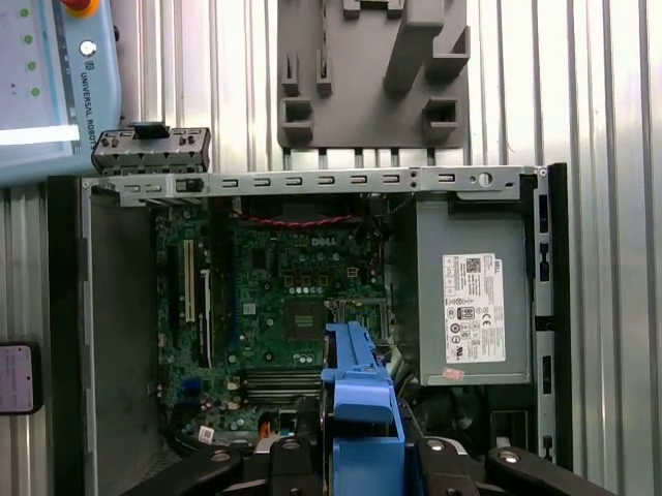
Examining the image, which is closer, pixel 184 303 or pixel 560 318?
pixel 560 318

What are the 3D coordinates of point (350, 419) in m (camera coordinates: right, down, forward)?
(0.006, 0.050, 0.122)

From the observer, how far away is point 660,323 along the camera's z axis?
442 millimetres

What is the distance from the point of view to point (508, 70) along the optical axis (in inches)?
17.64

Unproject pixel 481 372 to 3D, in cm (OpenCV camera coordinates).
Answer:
(10.7, 8.6, 29.1)

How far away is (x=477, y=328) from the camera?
29.1 centimetres

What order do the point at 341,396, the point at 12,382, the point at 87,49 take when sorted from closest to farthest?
the point at 341,396 < the point at 87,49 < the point at 12,382

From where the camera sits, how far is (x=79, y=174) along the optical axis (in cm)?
42.0

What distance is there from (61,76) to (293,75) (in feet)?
0.787

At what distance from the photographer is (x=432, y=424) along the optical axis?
0.435 meters

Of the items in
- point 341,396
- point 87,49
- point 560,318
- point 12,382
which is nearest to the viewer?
point 341,396

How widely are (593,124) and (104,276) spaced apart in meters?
0.507

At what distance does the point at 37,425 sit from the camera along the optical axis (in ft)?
1.495

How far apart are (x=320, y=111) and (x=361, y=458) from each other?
38.9cm

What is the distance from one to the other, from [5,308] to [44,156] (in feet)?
0.590

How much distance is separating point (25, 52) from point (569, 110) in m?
0.586

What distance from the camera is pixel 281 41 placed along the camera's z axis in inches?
17.48

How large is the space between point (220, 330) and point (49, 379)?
23.4cm

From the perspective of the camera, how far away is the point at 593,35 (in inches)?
17.59

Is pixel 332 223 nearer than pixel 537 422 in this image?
No

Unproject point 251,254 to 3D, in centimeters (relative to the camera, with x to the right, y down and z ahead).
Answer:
(-8.4, 0.2, 43.5)

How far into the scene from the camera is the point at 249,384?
0.430 m

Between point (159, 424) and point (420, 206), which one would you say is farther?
point (159, 424)
